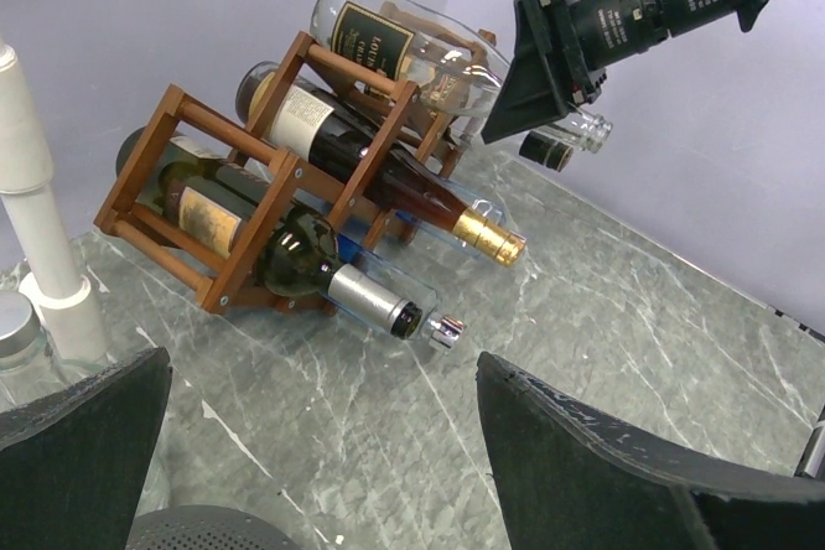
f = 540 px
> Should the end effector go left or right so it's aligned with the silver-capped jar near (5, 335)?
left
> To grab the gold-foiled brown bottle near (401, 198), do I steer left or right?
right
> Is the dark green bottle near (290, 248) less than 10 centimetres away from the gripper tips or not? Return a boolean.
False
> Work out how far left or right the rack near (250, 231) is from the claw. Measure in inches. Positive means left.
+2.3
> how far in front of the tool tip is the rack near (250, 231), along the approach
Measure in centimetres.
18.9
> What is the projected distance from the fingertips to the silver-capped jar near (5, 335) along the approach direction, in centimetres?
5.9
